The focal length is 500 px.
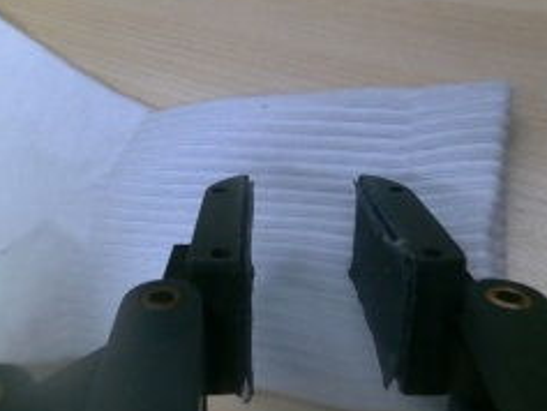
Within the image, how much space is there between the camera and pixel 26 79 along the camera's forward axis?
17.8 centimetres

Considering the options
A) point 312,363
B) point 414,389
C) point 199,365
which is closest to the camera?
point 199,365

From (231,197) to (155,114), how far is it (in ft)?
0.242

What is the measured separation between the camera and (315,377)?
4.36 inches

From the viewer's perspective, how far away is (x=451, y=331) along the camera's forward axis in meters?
0.072

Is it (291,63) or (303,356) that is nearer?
(303,356)

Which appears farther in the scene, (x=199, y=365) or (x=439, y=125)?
(x=439, y=125)

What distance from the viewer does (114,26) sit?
0.562 ft

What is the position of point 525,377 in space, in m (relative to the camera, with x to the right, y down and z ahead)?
(0.027, 0.018, 0.055)

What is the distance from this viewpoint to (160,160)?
0.474ft

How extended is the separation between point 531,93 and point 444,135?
2.2 centimetres

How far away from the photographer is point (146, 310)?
6.4cm

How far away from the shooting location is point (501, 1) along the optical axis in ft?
0.406

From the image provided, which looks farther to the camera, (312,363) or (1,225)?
(1,225)

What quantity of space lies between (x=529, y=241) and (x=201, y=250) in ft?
0.232

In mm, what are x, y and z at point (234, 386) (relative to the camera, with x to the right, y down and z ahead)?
(-6, 26, 73)

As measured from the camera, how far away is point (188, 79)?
0.496 feet

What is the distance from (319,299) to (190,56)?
0.086 metres

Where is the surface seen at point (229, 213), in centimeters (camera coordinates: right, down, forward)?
(-0.7, 0.1, 8.3)

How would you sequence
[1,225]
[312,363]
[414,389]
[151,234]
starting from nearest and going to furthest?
1. [414,389]
2. [312,363]
3. [151,234]
4. [1,225]

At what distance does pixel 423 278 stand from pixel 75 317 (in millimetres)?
103

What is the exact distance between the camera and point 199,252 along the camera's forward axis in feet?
0.237

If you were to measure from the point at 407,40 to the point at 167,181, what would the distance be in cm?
7.5
